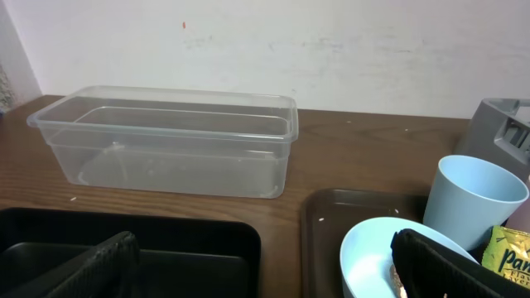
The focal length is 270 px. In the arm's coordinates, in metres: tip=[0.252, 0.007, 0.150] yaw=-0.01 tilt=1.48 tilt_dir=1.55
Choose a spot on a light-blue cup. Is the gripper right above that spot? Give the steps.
Light-blue cup: pixel (475, 199)
Going straight down, the gripper lands: below the image
Error right in the image ~ 0.199 m
Error up in the image ~ 0.122 m
Image right, in the arm's axes = (cos(yaw), sin(yaw)) = (cos(-0.01), sin(-0.01)) = (1.000, -0.010)
Image up, in the arm's axes = (-sin(yaw), cos(yaw)) = (0.010, 1.000)
Move = error right * image right + error up * image up = 0.199 * (1.000, -0.010) + 0.122 * (0.010, 1.000) = (0.200, 0.120) m
Target = tip + move = (0.252, 0.007) + (0.200, 0.120) = (0.452, 0.127) m
Distance to move = sqrt(0.200**2 + 0.120**2) = 0.233 m
Lined up (within 0.02 m)? 0.233 >= 0.02, so no
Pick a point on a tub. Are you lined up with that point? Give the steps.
Tub: pixel (173, 136)
Going straight down, the gripper lands: below the image
Error right in the image ~ -0.100 m
Error up in the image ~ 0.203 m
Image right, in the arm's axes = (cos(yaw), sin(yaw)) = (cos(-0.01), sin(-0.01)) = (1.000, -0.010)
Image up, in the arm's axes = (-sin(yaw), cos(yaw)) = (0.010, 1.000)
Move = error right * image right + error up * image up = -0.100 * (1.000, -0.010) + 0.203 * (0.010, 1.000) = (-0.098, 0.204) m
Target = tip + move = (0.252, 0.007) + (-0.098, 0.204) = (0.154, 0.211) m
Distance to move = sqrt((-0.098)**2 + 0.204**2) = 0.226 m
Lined up (within 0.02 m)? 0.226 >= 0.02, so no
